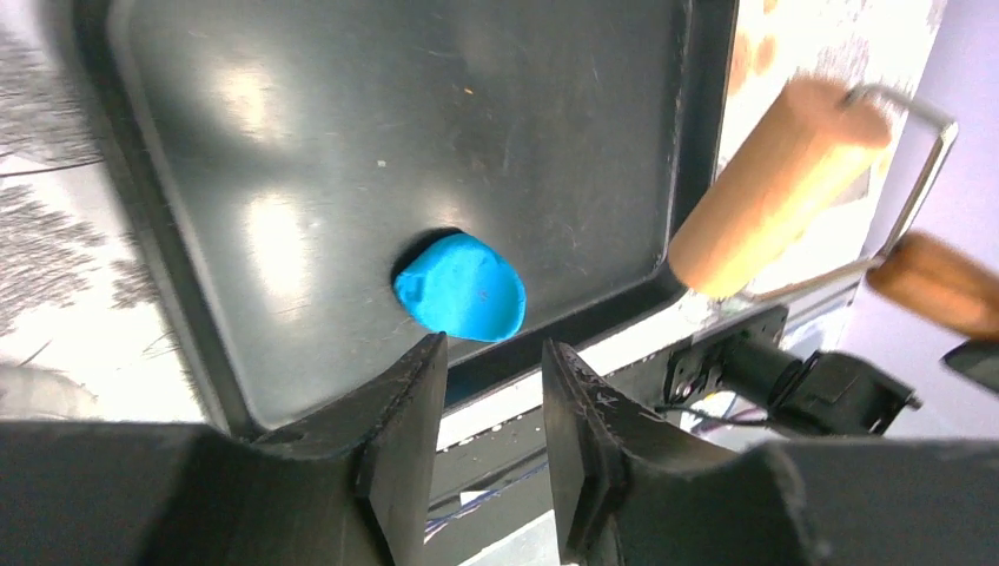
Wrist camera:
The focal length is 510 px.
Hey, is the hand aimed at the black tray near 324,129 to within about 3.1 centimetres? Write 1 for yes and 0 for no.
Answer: 0
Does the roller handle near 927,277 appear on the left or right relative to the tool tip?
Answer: Right
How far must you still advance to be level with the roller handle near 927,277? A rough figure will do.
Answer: Approximately 4 centimetres
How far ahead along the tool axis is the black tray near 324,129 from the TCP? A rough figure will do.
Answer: Approximately 12 centimetres
